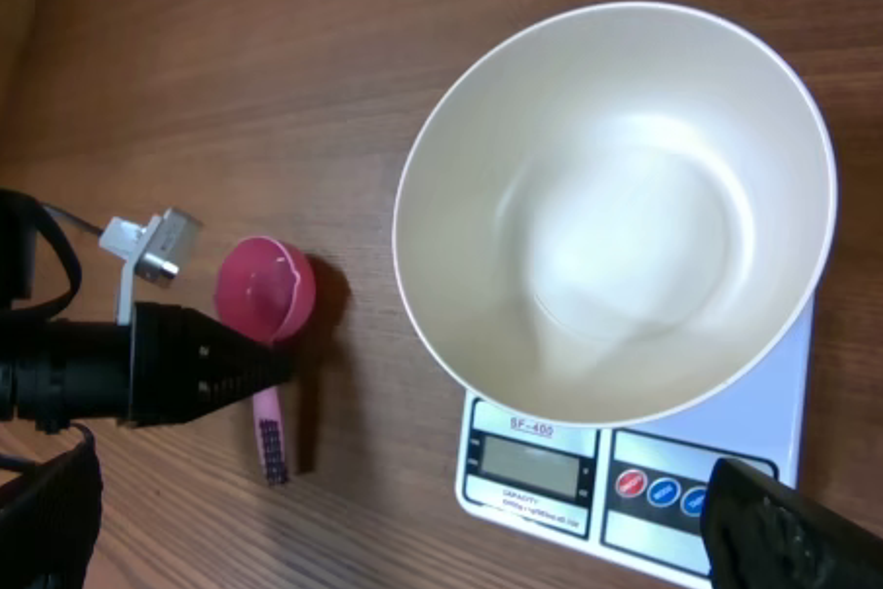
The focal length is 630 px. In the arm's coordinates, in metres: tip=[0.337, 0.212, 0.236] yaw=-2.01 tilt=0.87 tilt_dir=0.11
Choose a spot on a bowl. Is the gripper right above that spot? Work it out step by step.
Bowl: pixel (618, 190)
Where the gripper would land: (670, 454)
Error right in the image ≈ -0.009 m
Error up in the image ≈ 0.122 m
Image right, in the arm's axes = (cos(yaw), sin(yaw)) = (cos(-2.01), sin(-2.01)) = (-0.425, -0.905)
Image up, in the arm's axes = (-sin(yaw), cos(yaw)) = (0.905, -0.425)
Move = error right × image right + error up × image up = -0.009 × (-0.425, -0.905) + 0.122 × (0.905, -0.425) = (0.114, -0.044) m
New position = tip + move = (0.337, 0.212) + (0.114, -0.044) = (0.451, 0.168) m
Distance to move = √(0.114² + (-0.044)²) = 0.122 m
Lined up (within 0.02 m)? 0.122 ≥ 0.02, so no
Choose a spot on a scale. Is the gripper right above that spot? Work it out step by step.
Scale: pixel (593, 488)
Where the gripper would land: (670, 454)
Error right in the image ≈ -0.037 m
Error up in the image ≈ -0.016 m
Image right, in the arm's axes = (cos(yaw), sin(yaw)) = (cos(-2.01), sin(-2.01)) = (-0.425, -0.905)
Image up, in the arm's axes = (-sin(yaw), cos(yaw)) = (0.905, -0.425)
Move = error right × image right + error up × image up = -0.037 × (-0.425, -0.905) + (-0.016) × (0.905, -0.425) = (0.001, 0.040) m
New position = tip + move = (0.337, 0.212) + (0.001, 0.040) = (0.338, 0.252) m
Distance to move = √(0.001² + 0.040²) = 0.040 m
Lined up (within 0.02 m)? 0.040 ≥ 0.02, so no
